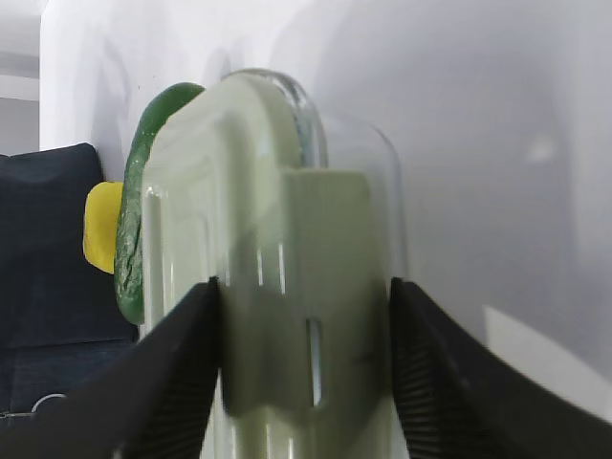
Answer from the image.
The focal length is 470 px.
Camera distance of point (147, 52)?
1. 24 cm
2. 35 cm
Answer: 2
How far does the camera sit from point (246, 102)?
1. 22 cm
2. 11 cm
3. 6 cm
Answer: 2
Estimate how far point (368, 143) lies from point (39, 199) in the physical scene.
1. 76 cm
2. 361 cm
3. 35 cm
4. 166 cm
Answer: 3
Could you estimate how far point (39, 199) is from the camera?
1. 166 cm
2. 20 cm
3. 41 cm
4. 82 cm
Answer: 3
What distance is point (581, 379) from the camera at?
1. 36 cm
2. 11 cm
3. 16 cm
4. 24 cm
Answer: 2
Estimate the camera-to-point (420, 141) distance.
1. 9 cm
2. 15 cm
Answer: 2
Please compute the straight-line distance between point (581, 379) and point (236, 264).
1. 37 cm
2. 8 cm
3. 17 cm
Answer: 2
